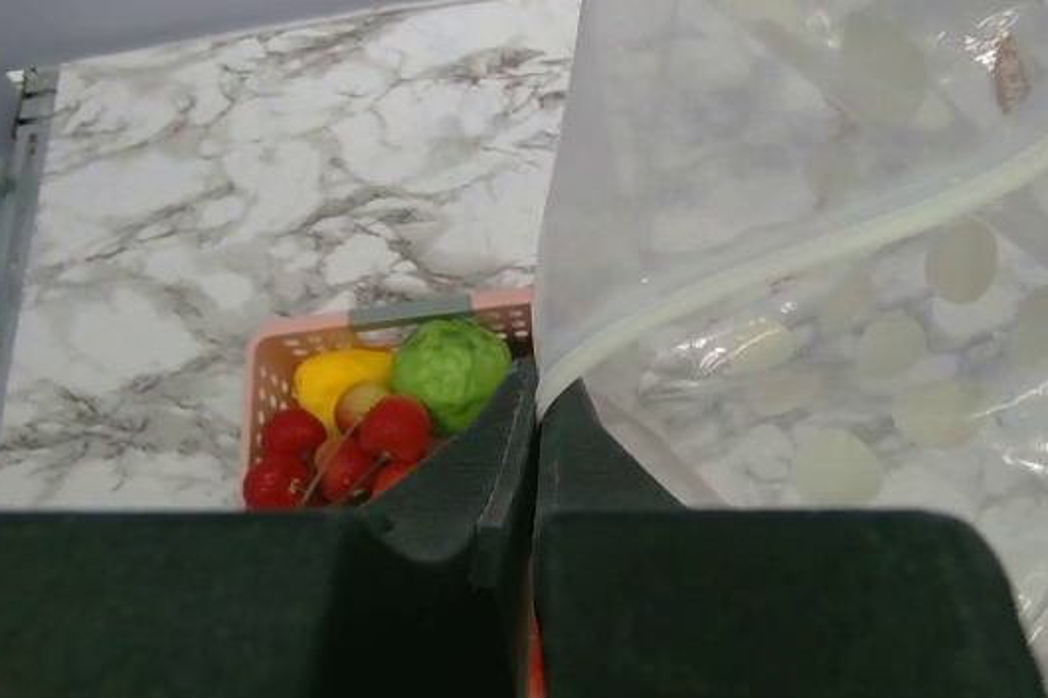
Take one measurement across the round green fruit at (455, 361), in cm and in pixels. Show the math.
Physical size ≈ 6.1 cm
Edge pixels: (419, 400), (487, 328)
Size in pixels = sqrt((487 - 419)^2 + (400 - 328)^2) = 99 px
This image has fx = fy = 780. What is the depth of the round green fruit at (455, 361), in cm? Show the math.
Depth = focal length * physical size / size in pixels = 780 * 6.1 / 99 = 48.1 cm
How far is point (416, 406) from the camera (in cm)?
44.1
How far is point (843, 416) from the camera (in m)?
0.221
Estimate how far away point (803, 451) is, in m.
0.220
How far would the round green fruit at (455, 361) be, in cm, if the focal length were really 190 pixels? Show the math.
Depth = focal length * physical size / size in pixels = 190 * 6.1 / 99 = 11.7 cm
